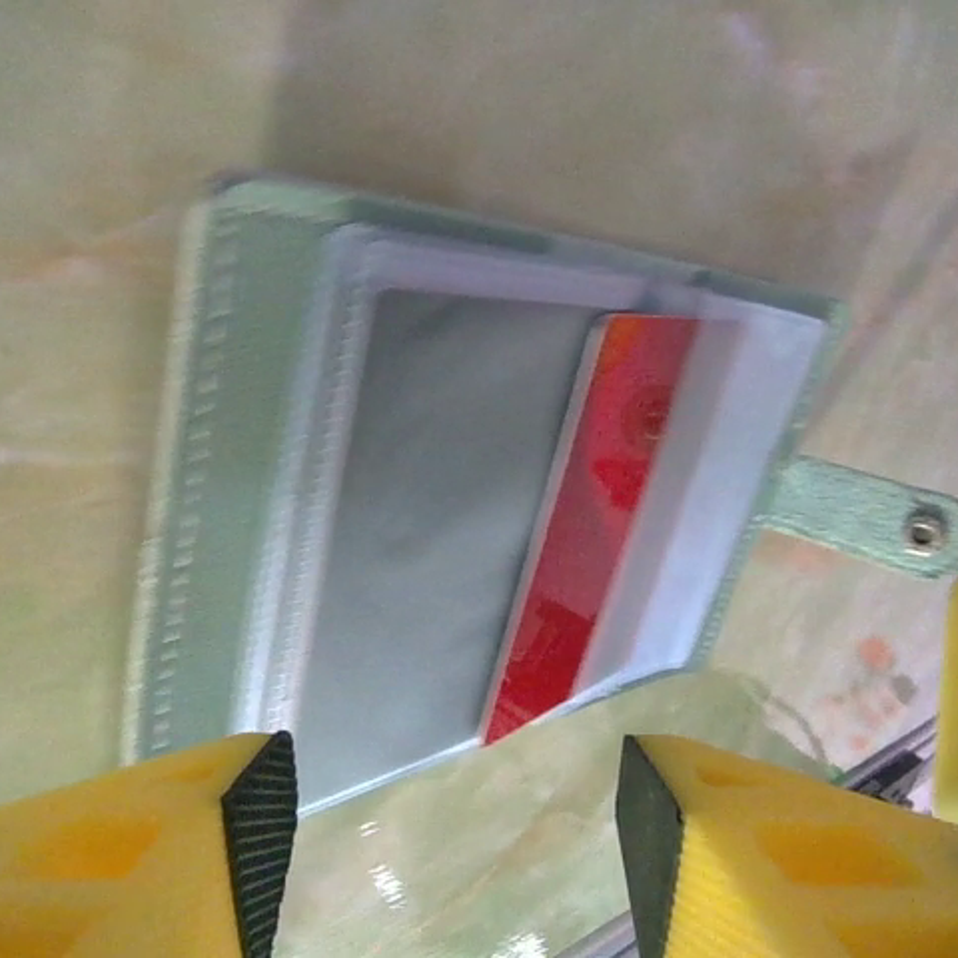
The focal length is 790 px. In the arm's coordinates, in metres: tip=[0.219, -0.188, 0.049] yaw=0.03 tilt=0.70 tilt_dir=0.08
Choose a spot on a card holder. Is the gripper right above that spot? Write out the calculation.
Card holder: pixel (236, 499)
Spot straight below the gripper: (308, 592)
Gap right in the image ≈ -0.008 m
Gap up in the image ≈ 0.017 m
Image right, in the arm's axes = (cos(yaw), sin(yaw)) = (cos(0.03), sin(0.03)) = (1.000, 0.030)
Image up, in the arm's axes = (-sin(yaw), cos(yaw)) = (-0.030, 1.000)
Move = gap right * image right + gap up * image up = -0.008 * (1.000, 0.030) + 0.017 * (-0.030, 1.000) = (-0.009, 0.017) m
Goal = tip + move = (0.219, -0.188) + (-0.009, 0.017) = (0.210, -0.171) m
Distance to move = sqrt((-0.009)^2 + 0.017^2) = 0.019 m
Lined up (within 0.02 m)? 0.019 < 0.02, so yes
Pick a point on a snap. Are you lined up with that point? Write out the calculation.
Snap: pixel (885, 523)
Spot straight below the gripper: (308, 592)
Gap right in the image ≈ 0.145 m
Gap up in the image ≈ -0.029 m, ignoring height (the point only appears above the landing spot because of the viewpoint)
Image right, in the arm's axes = (cos(yaw), sin(yaw)) = (cos(0.03), sin(0.03)) = (1.000, 0.030)
Image up, in the arm's axes = (-sin(yaw), cos(yaw)) = (-0.030, 1.000)
Move = gap right * image right + gap up * image up = 0.145 * (1.000, 0.030) + (-0.029) * (-0.030, 1.000) = (0.146, -0.025) m
Goal = tip + move = (0.219, -0.188) + (0.146, -0.025) = (0.365, -0.213) m
Distance to move = sqrt(0.146^2 + (-0.025)^2) = 0.148 m
Lined up (within 0.02 m)? 0.148 >= 0.02, so no
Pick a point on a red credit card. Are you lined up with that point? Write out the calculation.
Red credit card: pixel (593, 509)
Spot straight below the gripper: (308, 592)
Gap right in the image ≈ 0.058 m
Gap up in the image ≈ -0.004 m
Image right, in the arm's axes = (cos(yaw), sin(yaw)) = (cos(0.03), sin(0.03)) = (1.000, 0.030)
Image up, in the arm's axes = (-sin(yaw), cos(yaw)) = (-0.030, 1.000)
Move = gap right * image right + gap up * image up = 0.058 * (1.000, 0.030) + (-0.004) * (-0.030, 1.000) = (0.058, -0.002) m
Goal = tip + move = (0.219, -0.188) + (0.058, -0.002) = (0.277, -0.190) m
Distance to move = sqrt(0.058^2 + (-0.002)^2) = 0.058 m
Lined up (within 0.02 m)? 0.058 >= 0.02, so no
